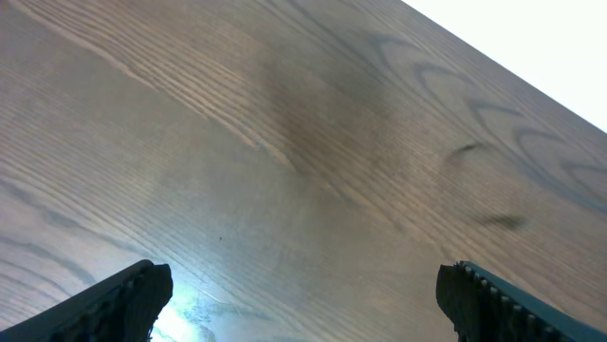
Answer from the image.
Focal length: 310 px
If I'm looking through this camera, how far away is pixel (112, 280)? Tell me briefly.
Pixel (112, 280) sits about 0.075 m away.
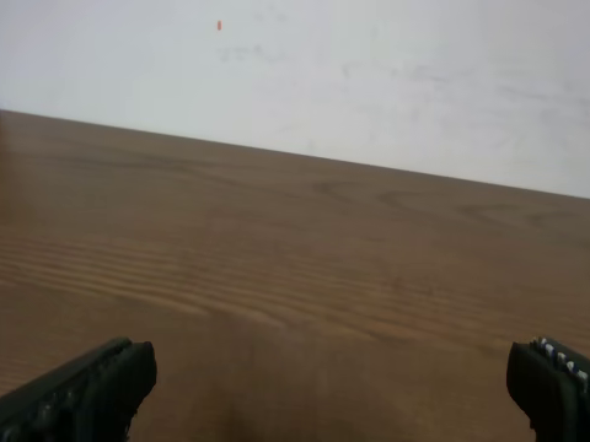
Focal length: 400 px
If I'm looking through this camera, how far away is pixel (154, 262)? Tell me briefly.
Pixel (154, 262) sits about 0.379 m away.
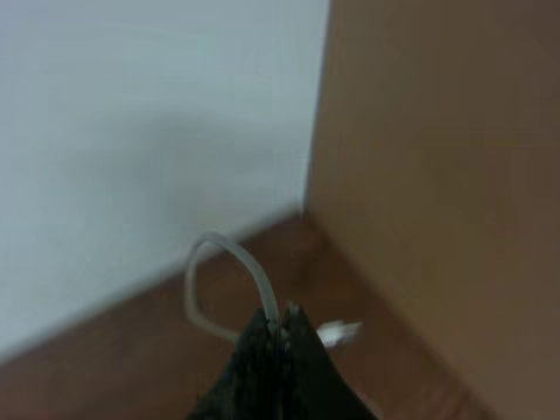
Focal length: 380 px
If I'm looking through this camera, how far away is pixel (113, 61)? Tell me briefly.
Pixel (113, 61) sits about 0.252 m away.
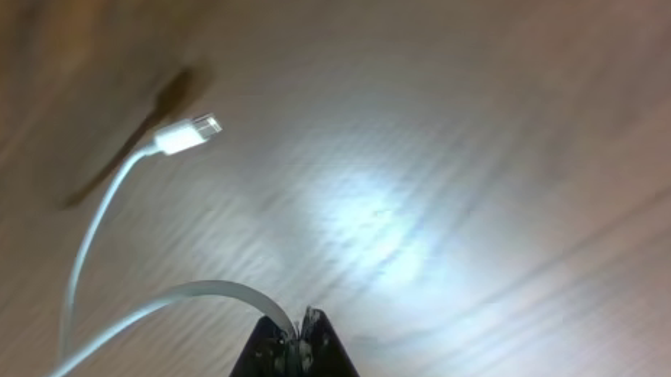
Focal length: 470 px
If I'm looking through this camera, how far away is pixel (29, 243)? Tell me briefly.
Pixel (29, 243) sits about 0.176 m away.
